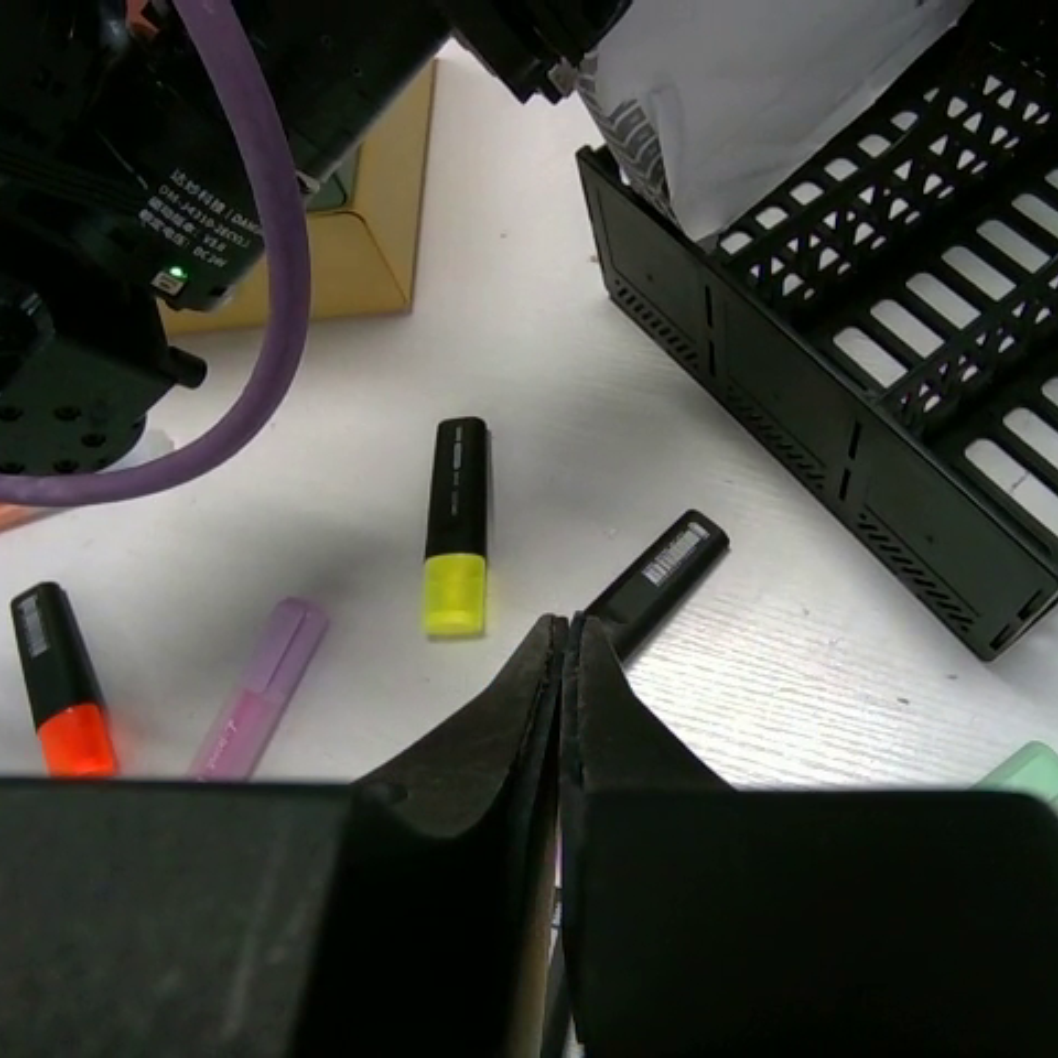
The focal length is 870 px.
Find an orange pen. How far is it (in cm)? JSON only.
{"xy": [65, 695], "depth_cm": 38.0}
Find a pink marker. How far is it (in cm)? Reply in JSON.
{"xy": [232, 750], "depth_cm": 36.1}
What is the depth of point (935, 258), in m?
0.417
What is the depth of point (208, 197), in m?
0.216
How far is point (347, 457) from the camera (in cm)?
42.6
